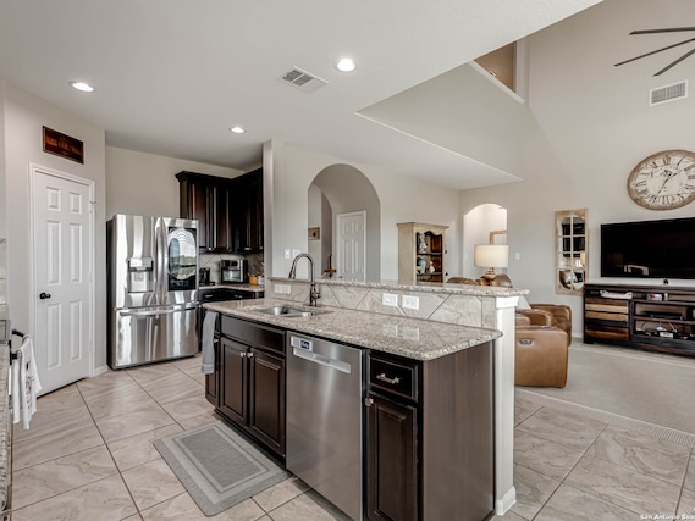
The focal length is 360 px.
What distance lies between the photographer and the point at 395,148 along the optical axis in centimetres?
433

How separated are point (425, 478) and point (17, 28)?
3222 mm

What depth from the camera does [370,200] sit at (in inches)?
220

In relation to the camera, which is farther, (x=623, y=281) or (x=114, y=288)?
(x=623, y=281)

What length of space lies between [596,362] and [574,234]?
7.24 ft

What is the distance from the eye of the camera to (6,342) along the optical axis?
1.64m

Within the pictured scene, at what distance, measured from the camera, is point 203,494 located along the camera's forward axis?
1923mm

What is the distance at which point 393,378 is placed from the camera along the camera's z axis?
4.84 ft

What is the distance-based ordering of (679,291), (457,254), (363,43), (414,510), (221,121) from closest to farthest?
(414,510) < (363,43) < (221,121) < (679,291) < (457,254)

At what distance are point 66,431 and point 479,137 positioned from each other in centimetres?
528

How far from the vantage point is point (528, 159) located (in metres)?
5.90

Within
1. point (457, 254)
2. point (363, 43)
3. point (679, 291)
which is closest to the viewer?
point (363, 43)

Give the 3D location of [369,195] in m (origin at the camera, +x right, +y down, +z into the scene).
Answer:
(0.35, -1.01, 5.55)

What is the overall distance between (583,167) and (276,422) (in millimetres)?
5790

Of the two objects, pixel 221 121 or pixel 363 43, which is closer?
pixel 363 43

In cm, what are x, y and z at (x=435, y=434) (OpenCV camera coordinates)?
(35, 69, 141)

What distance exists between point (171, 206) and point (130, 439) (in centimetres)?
331

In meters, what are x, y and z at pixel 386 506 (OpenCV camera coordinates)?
(0.17, 1.03, 1.50)

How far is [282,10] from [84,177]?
115 inches

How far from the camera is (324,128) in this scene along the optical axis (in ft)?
12.0

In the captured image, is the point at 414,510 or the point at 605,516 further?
the point at 605,516

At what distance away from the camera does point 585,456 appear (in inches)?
87.6

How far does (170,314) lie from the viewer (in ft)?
14.0
